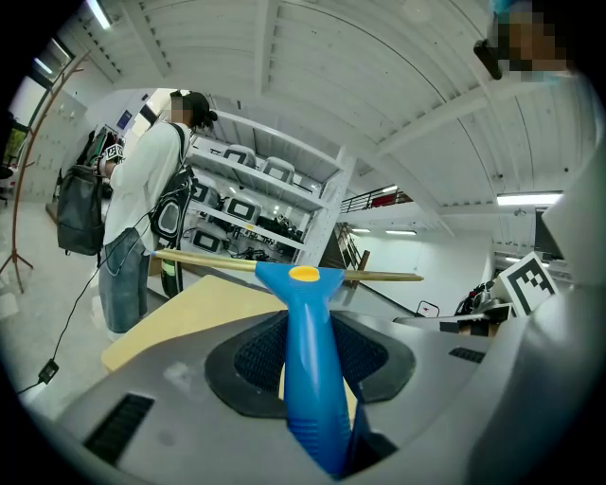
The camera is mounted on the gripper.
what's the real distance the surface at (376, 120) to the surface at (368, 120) 0.11 m.
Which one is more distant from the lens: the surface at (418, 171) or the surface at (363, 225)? The surface at (363, 225).
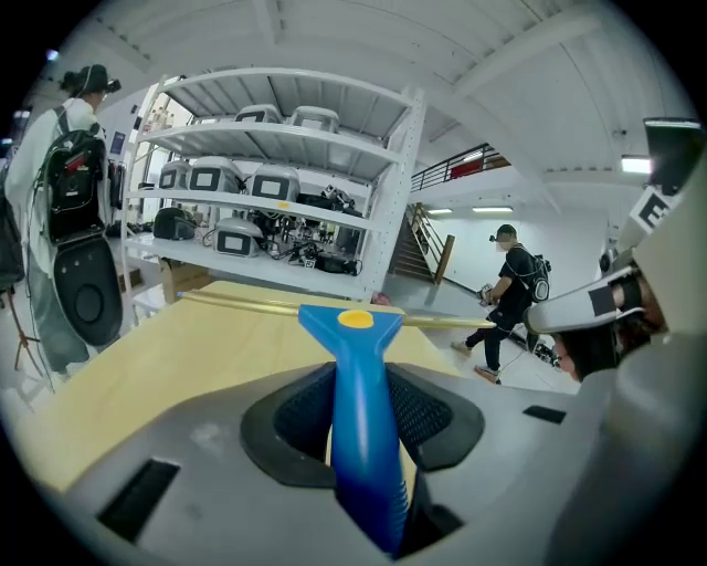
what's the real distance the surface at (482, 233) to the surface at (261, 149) 5.08 m.
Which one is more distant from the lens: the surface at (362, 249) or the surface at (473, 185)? The surface at (473, 185).
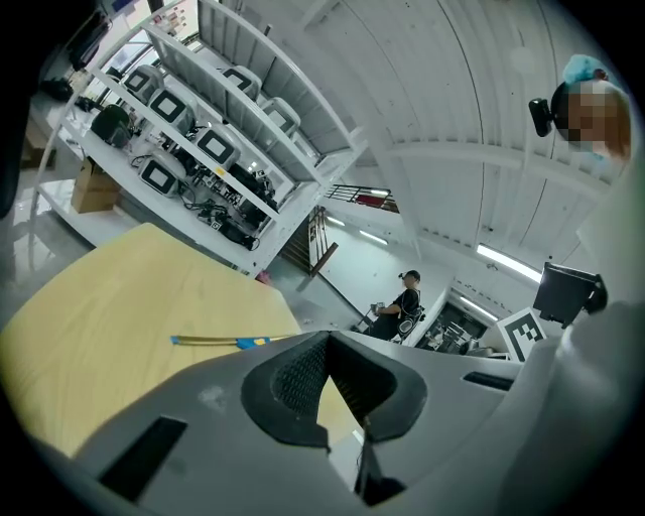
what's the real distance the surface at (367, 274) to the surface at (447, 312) 3.35 m.
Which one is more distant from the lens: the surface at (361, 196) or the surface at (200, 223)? The surface at (361, 196).
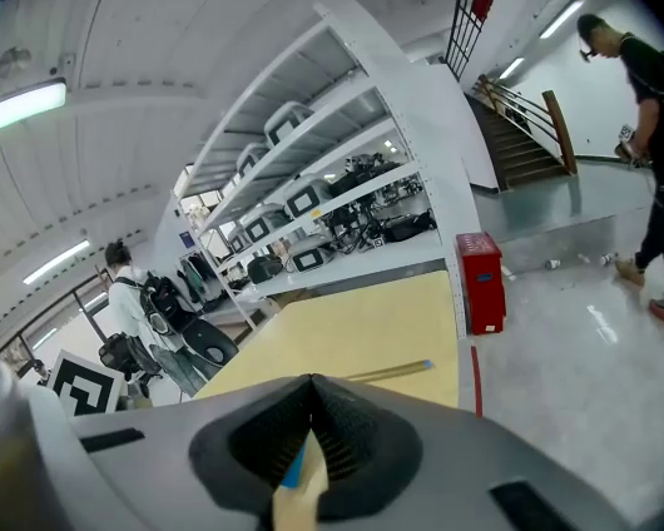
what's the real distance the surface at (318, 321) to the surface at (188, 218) 1.90 m.
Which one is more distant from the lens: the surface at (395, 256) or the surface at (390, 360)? The surface at (395, 256).
